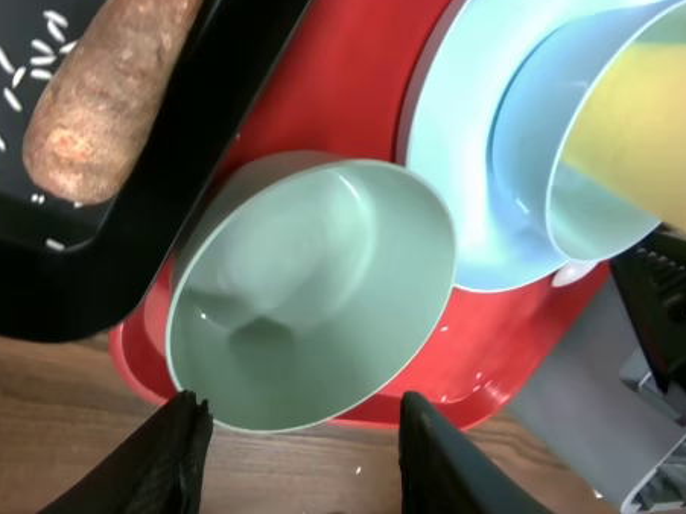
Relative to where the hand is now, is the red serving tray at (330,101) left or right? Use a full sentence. In this image, the red serving tray sits on the gripper's right.
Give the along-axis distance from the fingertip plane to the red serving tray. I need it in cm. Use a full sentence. The approach-axis offset between the TCP and the red serving tray is 12.8 cm.
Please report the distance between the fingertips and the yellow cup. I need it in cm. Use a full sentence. The yellow cup is located 17.3 cm from the end effector's fingertips.
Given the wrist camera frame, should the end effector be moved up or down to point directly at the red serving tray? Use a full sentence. Per the wrist feed, pointing the jaws at the red serving tray needs a move up.
